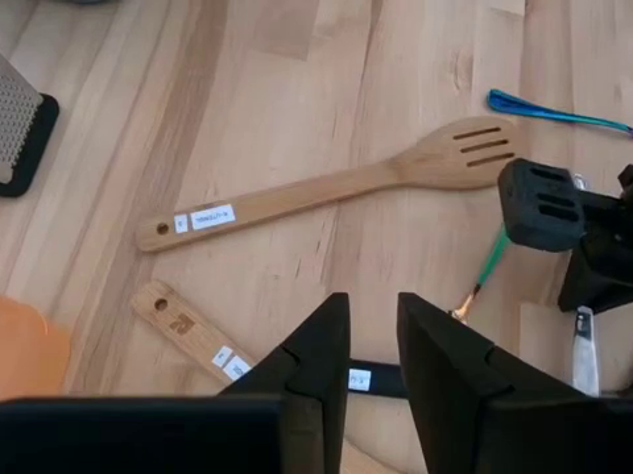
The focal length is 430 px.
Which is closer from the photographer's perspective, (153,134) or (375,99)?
(153,134)

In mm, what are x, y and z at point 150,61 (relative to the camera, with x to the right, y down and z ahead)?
(-126, -135, 332)

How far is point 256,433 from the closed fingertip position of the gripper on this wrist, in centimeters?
7.6

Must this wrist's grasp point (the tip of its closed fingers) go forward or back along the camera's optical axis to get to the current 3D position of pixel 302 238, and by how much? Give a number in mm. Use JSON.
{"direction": "forward", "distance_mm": 190}

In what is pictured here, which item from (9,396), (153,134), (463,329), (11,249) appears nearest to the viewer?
(463,329)

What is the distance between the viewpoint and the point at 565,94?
36.3 centimetres

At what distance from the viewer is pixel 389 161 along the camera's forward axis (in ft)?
1.052

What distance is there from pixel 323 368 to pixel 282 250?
0.229 meters

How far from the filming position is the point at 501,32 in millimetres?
378

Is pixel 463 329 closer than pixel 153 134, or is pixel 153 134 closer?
pixel 463 329

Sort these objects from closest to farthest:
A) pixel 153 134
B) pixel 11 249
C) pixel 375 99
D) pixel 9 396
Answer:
pixel 9 396 → pixel 11 249 → pixel 153 134 → pixel 375 99

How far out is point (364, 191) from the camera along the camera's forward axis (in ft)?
1.022

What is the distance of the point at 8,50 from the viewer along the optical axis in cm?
32.3

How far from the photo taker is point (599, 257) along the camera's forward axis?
0.227 m

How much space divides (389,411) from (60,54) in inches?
13.70

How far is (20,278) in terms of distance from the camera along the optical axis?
0.273 meters

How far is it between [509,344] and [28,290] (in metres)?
0.316

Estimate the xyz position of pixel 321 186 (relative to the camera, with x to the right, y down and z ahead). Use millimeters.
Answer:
(4, -37, 309)

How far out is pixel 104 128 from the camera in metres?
0.311

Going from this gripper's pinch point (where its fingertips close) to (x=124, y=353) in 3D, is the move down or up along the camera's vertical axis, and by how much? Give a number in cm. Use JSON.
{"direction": "down", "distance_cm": 5.1}

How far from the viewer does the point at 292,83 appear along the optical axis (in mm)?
339

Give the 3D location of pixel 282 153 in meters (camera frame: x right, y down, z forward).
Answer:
(-0.024, -0.062, 0.318)

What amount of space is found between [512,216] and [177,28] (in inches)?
11.48

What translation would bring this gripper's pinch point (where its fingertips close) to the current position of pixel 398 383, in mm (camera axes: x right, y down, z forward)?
(35, 69, 148)

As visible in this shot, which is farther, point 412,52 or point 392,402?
point 412,52

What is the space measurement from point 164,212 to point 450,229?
0.203 meters

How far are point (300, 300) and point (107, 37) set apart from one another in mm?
252
